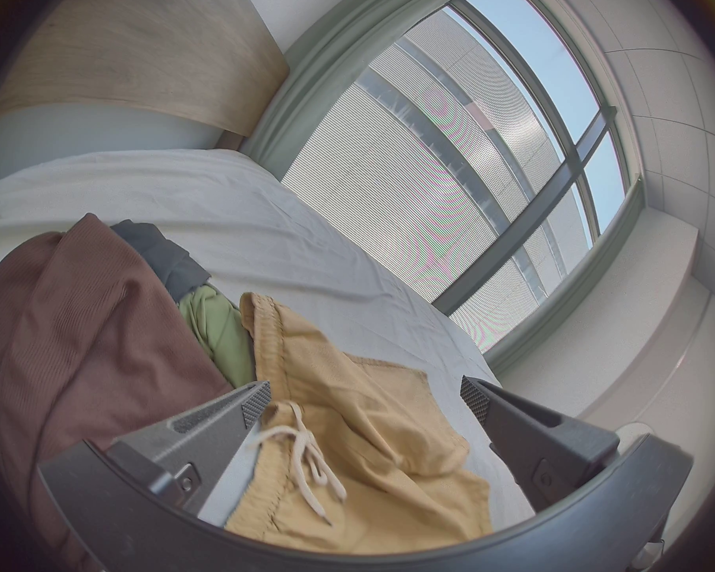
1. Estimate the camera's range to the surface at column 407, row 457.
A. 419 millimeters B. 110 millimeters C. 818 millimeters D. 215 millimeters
D. 215 millimeters
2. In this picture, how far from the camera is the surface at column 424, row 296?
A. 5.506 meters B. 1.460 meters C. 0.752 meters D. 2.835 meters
B. 1.460 meters
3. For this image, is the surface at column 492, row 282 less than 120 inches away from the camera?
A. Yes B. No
A. Yes
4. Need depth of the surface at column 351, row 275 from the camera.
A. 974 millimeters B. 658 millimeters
B. 658 millimeters
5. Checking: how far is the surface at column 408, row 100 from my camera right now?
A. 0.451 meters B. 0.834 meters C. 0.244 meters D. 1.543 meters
B. 0.834 meters
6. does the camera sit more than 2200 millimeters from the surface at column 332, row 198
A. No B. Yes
A. No
